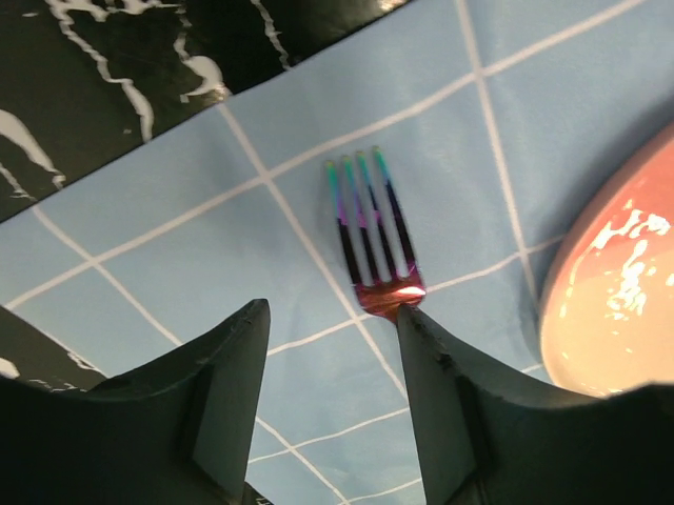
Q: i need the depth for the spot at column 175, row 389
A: 6.6 centimeters or so.
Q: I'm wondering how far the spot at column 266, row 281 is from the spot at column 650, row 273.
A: About 17.2 centimeters, straight-line.
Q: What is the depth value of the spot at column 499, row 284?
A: 19.1 centimeters.
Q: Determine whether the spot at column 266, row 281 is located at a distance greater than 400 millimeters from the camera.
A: no
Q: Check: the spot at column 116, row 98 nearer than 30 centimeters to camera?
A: yes
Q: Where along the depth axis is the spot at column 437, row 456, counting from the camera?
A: About 9.6 centimeters from the camera.
